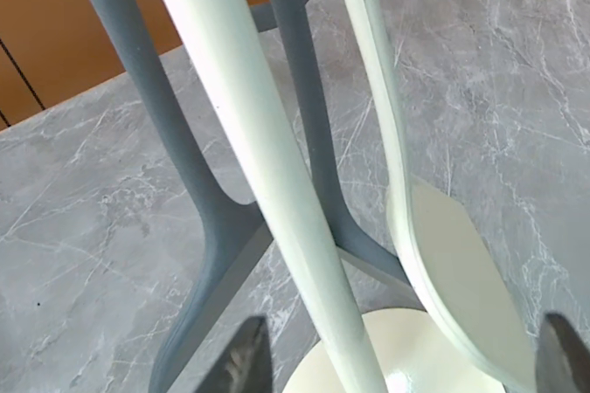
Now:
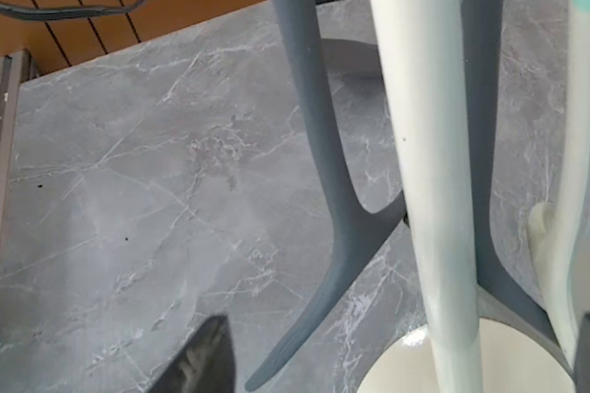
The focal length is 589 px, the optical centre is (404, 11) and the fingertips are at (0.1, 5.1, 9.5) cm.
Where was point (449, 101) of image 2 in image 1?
[246, 64]
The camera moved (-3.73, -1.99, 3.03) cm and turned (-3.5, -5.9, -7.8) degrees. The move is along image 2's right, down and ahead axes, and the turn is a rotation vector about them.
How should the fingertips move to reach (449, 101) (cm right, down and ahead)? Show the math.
Same point in image 1: (246, 64)
Lens distortion: small
Corrected for the turn = (246, 64) rotated by (3.5, 5.9, 7.8) degrees = (307, 10)
Parallax in x = 307 - 449 = -142 px
Pixels from centre = 307 - 404 = -97 px
Depth = (focal length * move right - pixels from centre * move ahead) / parallax = (589 * (-3.73) - (-97) * 3.03) / (-142) = (-2196.97 - (-293.91)) / (-142) = -1903.06 / (-142) = 13.4 cm
Right of the camera ~ 1.0 cm
Down from the camera ~ 1.9 cm
From the fingertips = (right, down, depth) - fingertips = (1.0, 1.9, 13.4) - (0.1, 5.1, 9.5) = (0.9, -3.2, 3.9) cm
Between the fingers? no
